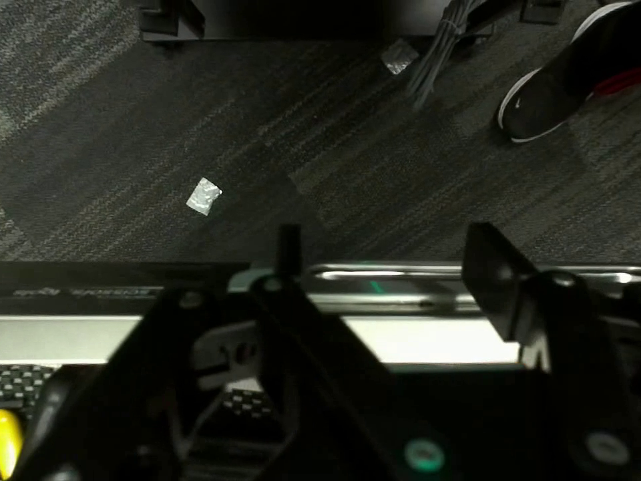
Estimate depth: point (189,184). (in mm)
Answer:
962 mm
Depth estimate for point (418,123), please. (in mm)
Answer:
953 mm
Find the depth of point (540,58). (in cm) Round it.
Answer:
94 cm
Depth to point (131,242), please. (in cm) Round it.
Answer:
98 cm
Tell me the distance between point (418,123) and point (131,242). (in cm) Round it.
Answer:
61 cm
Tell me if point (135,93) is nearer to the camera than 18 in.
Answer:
no
